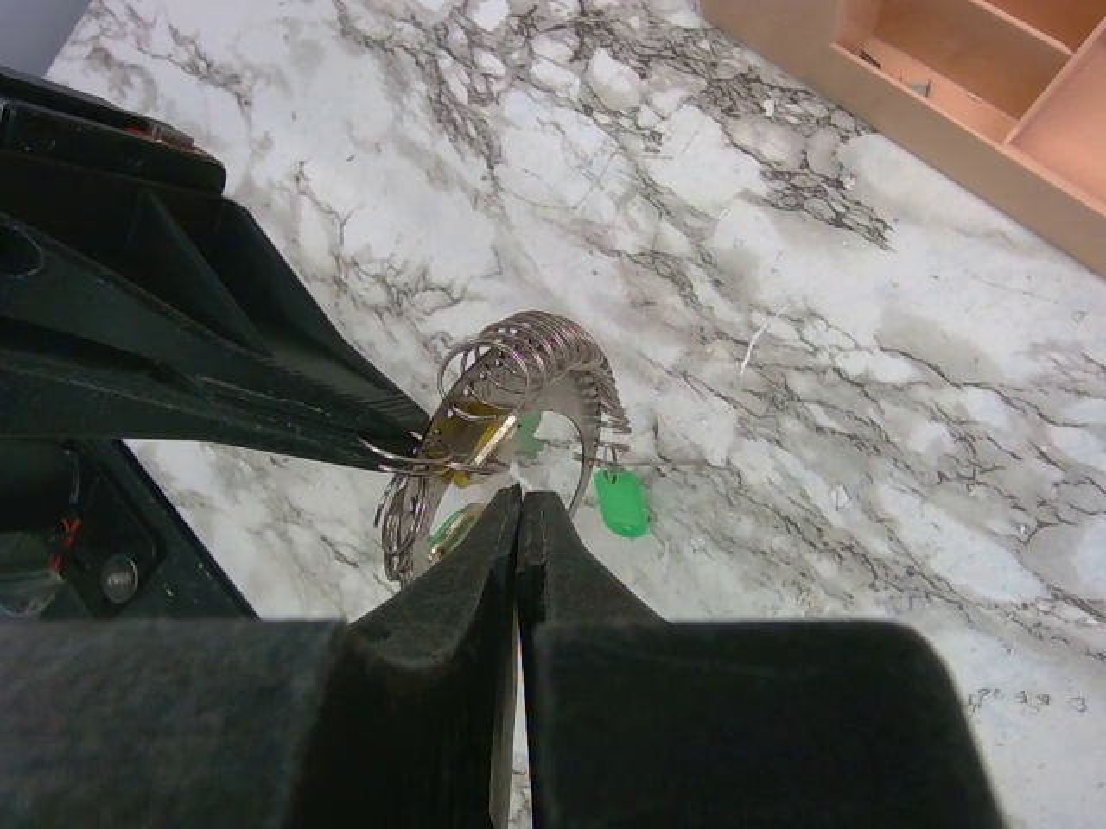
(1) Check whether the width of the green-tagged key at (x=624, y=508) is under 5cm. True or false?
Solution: true
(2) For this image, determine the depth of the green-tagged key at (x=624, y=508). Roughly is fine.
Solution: Depth: 13in.
